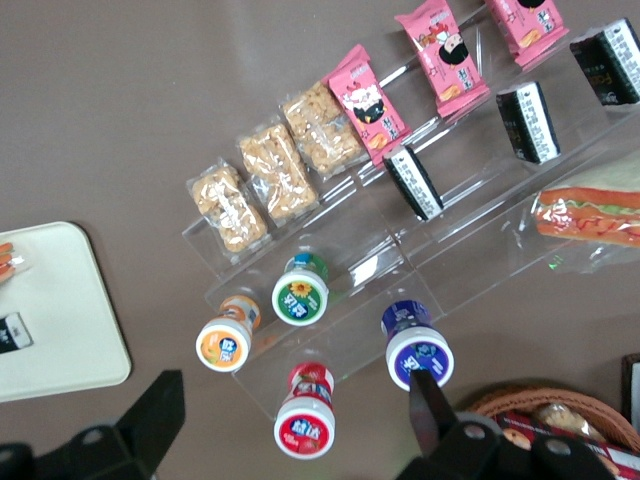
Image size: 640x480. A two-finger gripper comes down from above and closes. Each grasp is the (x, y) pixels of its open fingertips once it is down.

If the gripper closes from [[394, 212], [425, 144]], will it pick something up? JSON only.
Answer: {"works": true}

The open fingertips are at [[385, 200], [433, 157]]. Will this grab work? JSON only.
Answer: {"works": true}

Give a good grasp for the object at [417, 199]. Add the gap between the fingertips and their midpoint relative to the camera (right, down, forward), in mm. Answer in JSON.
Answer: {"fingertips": [[389, 194], [432, 167]], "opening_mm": 52, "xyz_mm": [90, -62, 405]}

